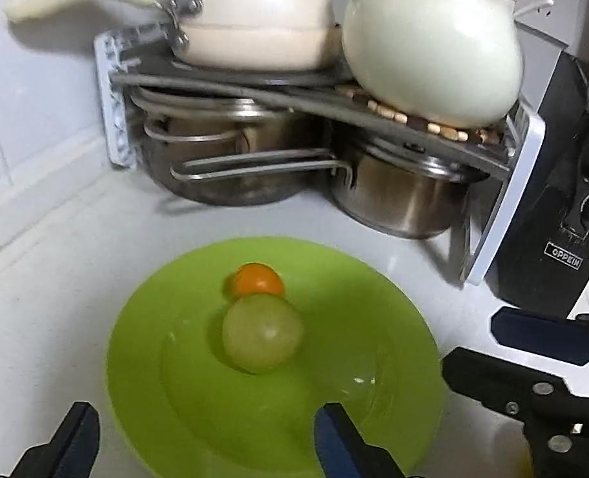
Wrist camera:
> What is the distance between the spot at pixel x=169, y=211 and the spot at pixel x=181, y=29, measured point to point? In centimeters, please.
18.1 cm.
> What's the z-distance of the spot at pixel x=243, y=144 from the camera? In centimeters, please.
34.1 cm.
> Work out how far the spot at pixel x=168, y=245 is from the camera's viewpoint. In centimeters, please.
33.7 cm.
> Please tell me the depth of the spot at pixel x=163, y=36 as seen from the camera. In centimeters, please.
39.5 cm.
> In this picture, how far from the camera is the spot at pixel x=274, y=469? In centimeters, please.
18.7 cm.
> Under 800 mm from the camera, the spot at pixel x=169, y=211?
Yes.
